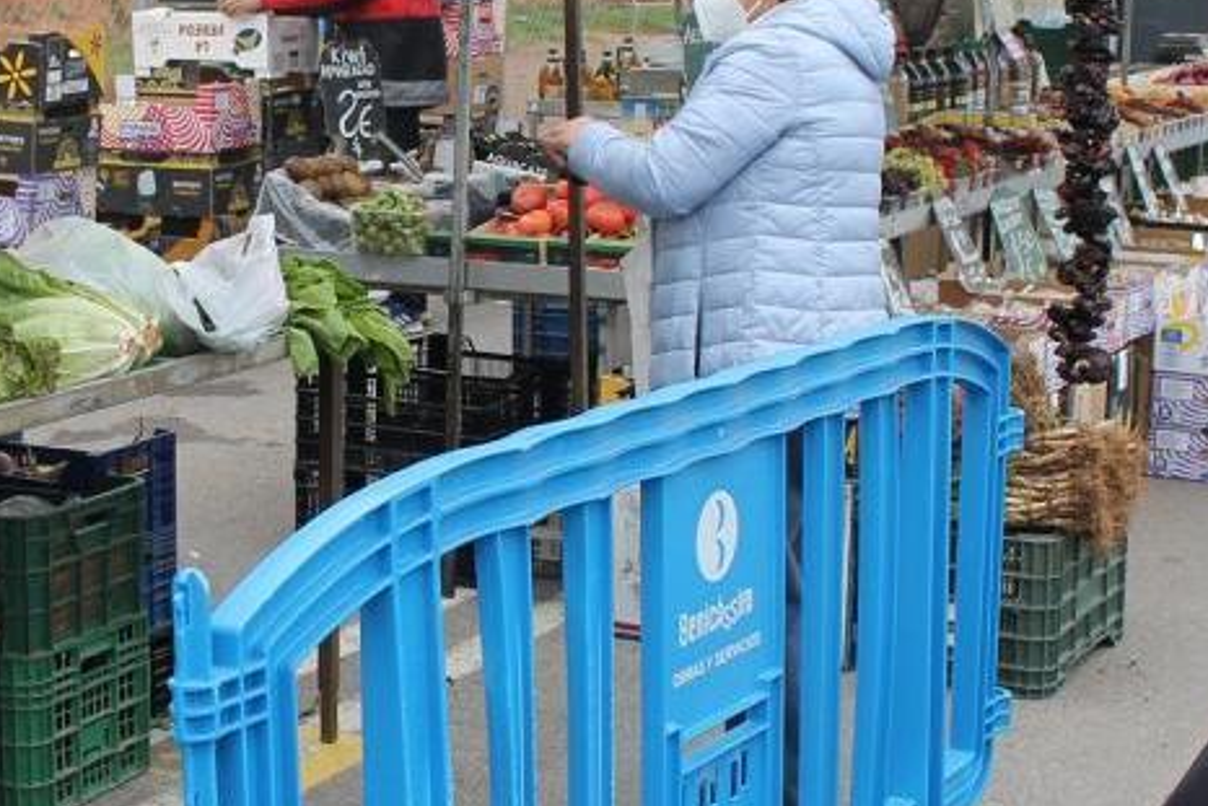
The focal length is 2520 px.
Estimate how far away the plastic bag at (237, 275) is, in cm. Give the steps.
Edge pixels: (255, 214), (255, 350)
Real size: about 34.5 cm
Size in the image = 350 - 214 = 136 px
Depth = focal length * real size / size in the image = 2520 * 34.5 / 136 = 639.3 cm
